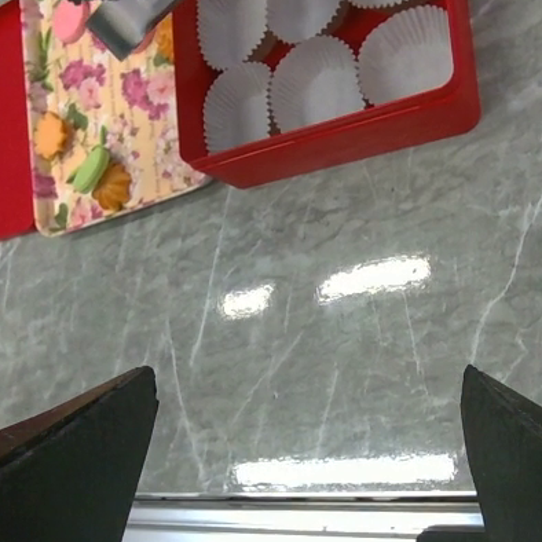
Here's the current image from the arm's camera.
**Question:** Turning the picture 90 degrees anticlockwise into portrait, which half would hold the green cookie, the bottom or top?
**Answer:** bottom

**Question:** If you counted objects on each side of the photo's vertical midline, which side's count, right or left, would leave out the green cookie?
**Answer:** right

